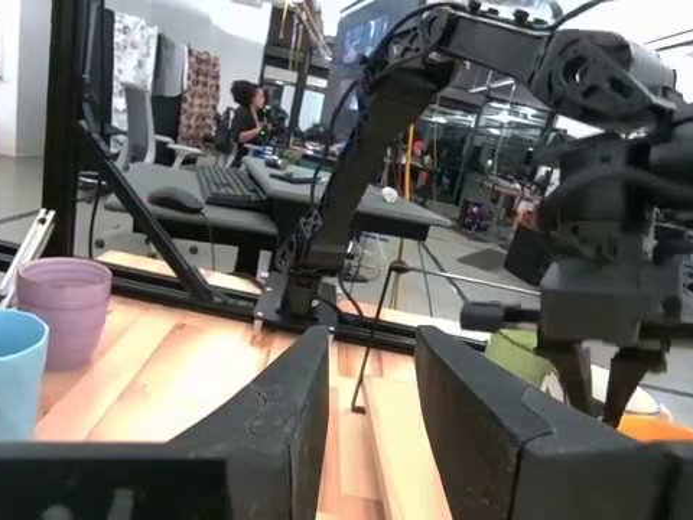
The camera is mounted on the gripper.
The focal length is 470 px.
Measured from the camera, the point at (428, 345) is 9.3 cm away.
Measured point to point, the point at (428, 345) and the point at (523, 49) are 37.8 cm apart.
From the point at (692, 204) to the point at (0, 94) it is 543.0 cm.
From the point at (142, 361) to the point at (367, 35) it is 97.3 cm.
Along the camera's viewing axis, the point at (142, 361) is 52.8 cm out.
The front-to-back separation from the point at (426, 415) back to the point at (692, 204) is 18.0 cm.
